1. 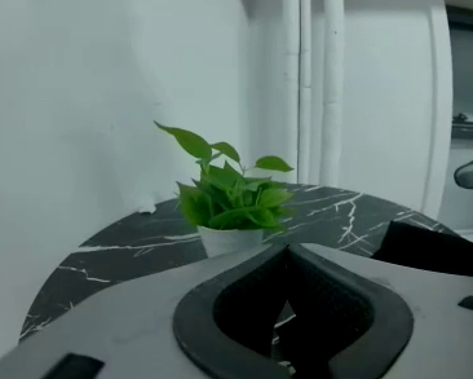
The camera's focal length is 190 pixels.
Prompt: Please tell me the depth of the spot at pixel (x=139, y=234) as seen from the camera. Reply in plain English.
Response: 17.2in from the camera.

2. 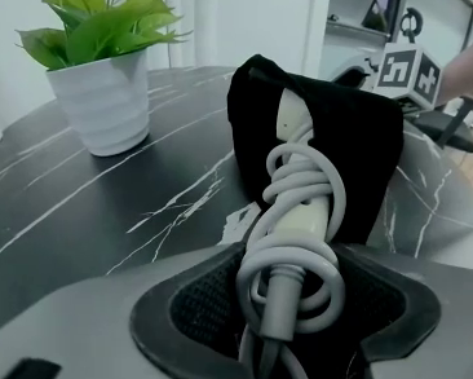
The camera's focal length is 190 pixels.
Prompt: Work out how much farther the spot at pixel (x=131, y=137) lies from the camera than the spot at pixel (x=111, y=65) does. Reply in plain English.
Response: Something like 2.6in.

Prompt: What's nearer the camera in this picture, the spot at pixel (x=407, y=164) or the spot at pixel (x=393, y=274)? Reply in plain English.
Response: The spot at pixel (x=393, y=274) is closest.

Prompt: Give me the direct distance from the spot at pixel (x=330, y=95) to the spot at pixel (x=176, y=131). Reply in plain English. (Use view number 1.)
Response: About 27.1in, straight-line.

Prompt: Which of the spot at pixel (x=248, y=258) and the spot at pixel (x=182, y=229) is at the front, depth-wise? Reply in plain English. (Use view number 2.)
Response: The spot at pixel (x=248, y=258).

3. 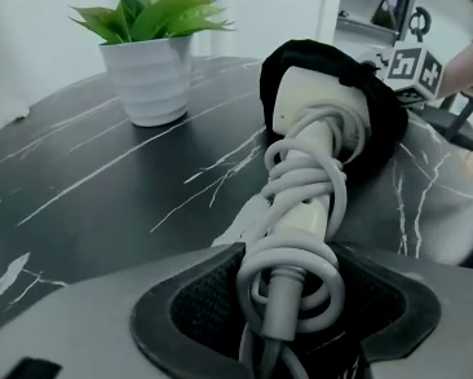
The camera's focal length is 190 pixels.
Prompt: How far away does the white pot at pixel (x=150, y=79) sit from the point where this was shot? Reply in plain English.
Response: Depth: 7.0in.

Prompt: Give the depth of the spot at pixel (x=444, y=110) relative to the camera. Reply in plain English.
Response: Somewhere near 32.0in.

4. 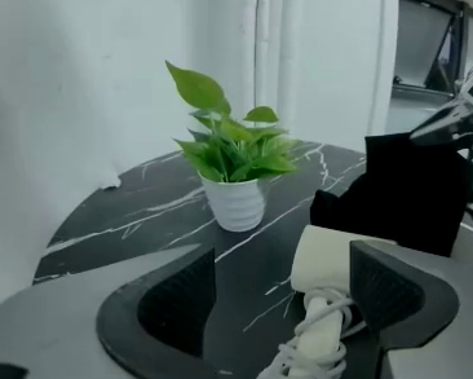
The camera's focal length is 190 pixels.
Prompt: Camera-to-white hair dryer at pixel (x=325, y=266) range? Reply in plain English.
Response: The white hair dryer at pixel (x=325, y=266) sits about 6.7in away.

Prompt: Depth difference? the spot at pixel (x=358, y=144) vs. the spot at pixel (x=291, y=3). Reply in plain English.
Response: By about 18.9in.

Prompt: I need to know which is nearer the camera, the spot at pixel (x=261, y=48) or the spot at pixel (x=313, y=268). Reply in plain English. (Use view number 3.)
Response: That's the spot at pixel (x=313, y=268).

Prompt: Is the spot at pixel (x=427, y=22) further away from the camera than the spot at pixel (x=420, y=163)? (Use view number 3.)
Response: yes

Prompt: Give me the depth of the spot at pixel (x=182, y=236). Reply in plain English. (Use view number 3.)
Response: 5.2in or so.

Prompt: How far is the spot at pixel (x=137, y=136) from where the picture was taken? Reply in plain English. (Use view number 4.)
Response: Roughly 22.4in.

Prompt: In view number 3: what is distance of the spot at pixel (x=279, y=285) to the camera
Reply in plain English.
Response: Roughly 3.4in.

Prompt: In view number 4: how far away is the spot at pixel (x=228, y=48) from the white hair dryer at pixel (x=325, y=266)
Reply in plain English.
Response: Around 36.3in, point to point.

